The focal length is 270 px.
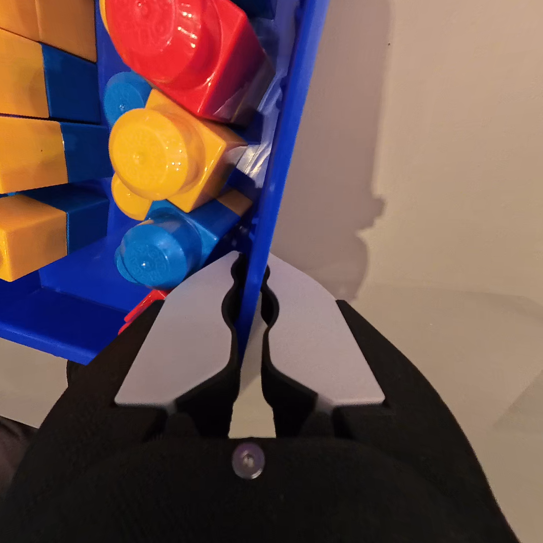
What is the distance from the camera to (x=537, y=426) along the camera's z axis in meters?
0.225

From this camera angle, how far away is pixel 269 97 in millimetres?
146

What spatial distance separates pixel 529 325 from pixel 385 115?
164mm

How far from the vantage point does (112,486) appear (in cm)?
4.5

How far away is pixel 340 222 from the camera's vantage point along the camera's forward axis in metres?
0.178

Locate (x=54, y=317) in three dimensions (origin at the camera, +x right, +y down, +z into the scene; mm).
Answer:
(-179, 37, 209)

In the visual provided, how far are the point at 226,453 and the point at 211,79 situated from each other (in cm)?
10.1

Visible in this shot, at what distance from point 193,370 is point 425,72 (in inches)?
6.88

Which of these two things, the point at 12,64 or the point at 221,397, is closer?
the point at 221,397

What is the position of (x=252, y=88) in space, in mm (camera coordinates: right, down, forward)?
(-9, -82, 120)

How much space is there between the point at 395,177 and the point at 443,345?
12.7cm

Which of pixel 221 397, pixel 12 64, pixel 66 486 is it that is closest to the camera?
pixel 66 486

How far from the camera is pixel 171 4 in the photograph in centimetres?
6.6

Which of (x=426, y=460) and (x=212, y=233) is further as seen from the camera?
(x=212, y=233)

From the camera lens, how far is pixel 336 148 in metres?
0.161

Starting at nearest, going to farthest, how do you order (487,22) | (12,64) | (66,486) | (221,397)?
1. (66,486)
2. (221,397)
3. (12,64)
4. (487,22)

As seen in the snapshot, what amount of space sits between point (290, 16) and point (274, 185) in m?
0.107

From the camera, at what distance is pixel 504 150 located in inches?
5.99

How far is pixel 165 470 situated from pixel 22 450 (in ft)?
1.731

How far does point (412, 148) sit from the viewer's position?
0.156 m

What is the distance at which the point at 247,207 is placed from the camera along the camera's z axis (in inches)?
6.12

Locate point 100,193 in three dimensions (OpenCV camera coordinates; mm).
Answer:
(-124, -56, 186)

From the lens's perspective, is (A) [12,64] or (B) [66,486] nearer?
(B) [66,486]
